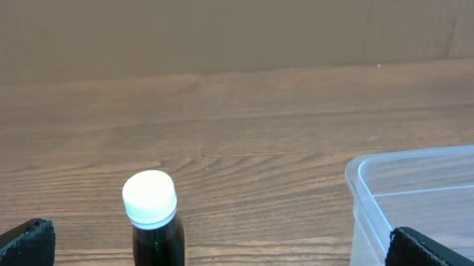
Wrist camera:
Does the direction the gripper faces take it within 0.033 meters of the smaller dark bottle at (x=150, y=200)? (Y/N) N
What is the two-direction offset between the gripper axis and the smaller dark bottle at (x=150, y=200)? left: 0.04 meters; down: 0.05 meters
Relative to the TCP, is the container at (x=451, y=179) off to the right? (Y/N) Y
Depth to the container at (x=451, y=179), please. 0.23 meters
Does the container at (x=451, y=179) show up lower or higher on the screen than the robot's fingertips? higher
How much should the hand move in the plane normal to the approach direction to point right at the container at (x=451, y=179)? right: 0.16 meters; down: 0.07 meters
